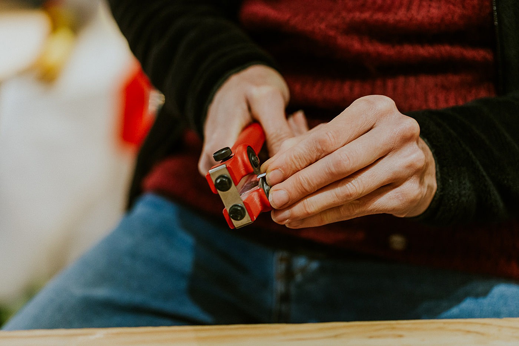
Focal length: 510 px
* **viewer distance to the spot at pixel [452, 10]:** 503mm
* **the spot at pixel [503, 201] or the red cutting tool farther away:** The spot at pixel [503, 201]
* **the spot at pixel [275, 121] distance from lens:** 477mm
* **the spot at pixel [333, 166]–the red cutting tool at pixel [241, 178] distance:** 73mm
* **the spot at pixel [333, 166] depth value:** 394mm
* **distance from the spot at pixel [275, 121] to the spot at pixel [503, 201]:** 231mm
